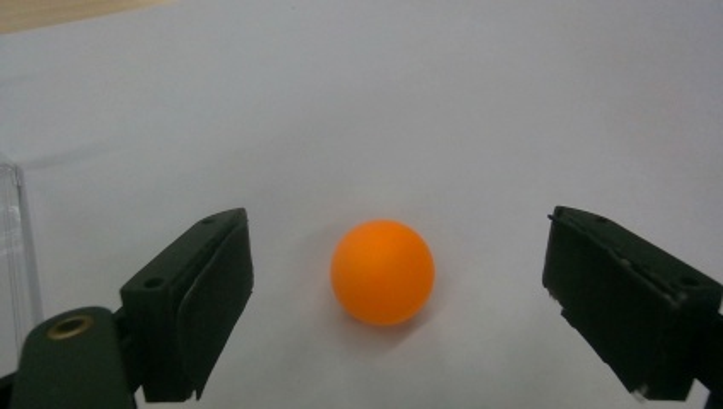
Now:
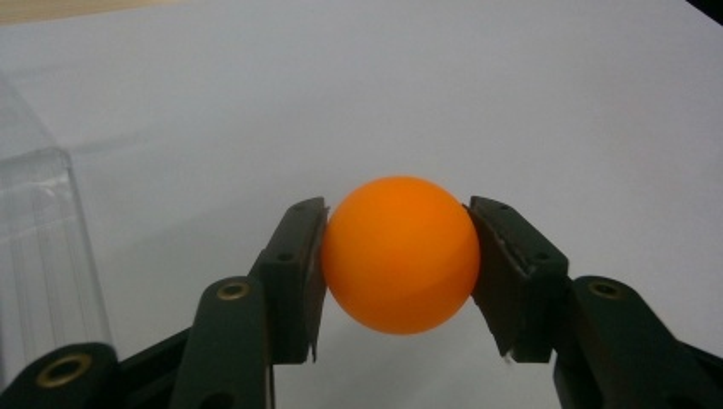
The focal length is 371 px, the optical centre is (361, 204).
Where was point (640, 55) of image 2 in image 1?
[664, 34]
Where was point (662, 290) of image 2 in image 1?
hidden
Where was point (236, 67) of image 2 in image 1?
[210, 69]
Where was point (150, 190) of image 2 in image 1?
[108, 205]
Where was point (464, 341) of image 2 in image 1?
[468, 372]
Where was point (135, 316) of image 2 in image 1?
hidden
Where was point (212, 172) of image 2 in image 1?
[178, 184]
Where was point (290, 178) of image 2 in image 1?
[265, 186]
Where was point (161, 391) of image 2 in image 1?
on the gripper
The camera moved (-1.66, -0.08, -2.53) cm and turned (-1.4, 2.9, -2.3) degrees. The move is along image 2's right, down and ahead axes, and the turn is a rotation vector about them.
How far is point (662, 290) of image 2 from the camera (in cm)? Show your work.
Match in image 1: hidden, so can't triangulate
Depth by eye ≈ 20.6 cm
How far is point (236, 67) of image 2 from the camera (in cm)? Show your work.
Match in image 1: (210, 69)
Lens distortion: small
Corrected for the turn = (210, 69) rotated by (1.4, -2.9, 2.3) degrees = (192, 49)
Shift in x = 192 − 236 = -44 px
Pixels from centre = 192 − 361 = -169 px
Depth = (focal length × move right − pixels from centre × move ahead) ÷ shift = (371 × (-1.66) − (-169) × (-2.53)) ÷ (-44) = (-615.86 − 427.57) ÷ (-44) = -1043.43 ÷ (-44) = 23.7 cm
